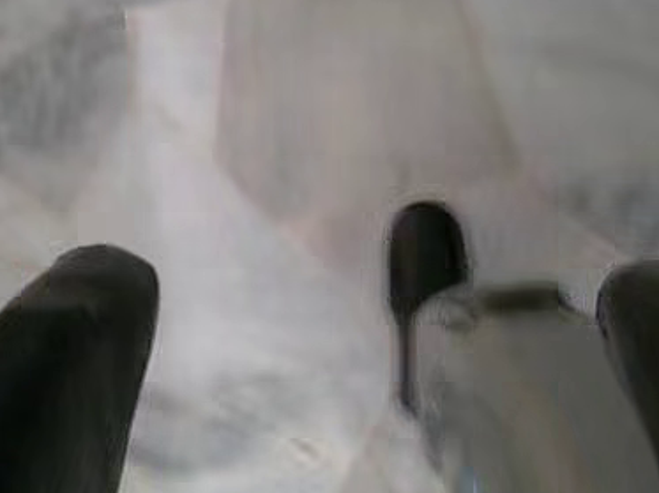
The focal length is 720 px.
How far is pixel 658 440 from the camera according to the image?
0.287 ft

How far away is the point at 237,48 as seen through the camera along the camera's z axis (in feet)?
2.088

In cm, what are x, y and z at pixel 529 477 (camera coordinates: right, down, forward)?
(4.9, 5.7, 17.7)

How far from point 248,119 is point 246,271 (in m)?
0.134

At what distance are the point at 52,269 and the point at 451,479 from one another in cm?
20.7

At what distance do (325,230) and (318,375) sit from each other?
0.129 metres

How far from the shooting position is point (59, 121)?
64.5 cm

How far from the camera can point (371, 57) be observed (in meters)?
0.631

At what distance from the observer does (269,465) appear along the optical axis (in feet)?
2.123

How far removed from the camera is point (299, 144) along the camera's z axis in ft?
2.083

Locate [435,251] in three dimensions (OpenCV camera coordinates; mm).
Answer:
(81, 4, 548)

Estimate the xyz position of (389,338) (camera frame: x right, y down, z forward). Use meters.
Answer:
(0.053, 0.081, 0.637)

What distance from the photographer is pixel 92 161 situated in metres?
0.644

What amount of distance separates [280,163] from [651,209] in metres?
0.327

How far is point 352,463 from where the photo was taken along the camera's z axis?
64.4 cm

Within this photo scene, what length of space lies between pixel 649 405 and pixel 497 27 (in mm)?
589

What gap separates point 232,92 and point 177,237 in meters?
0.137

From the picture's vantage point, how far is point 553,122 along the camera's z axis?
0.626 m
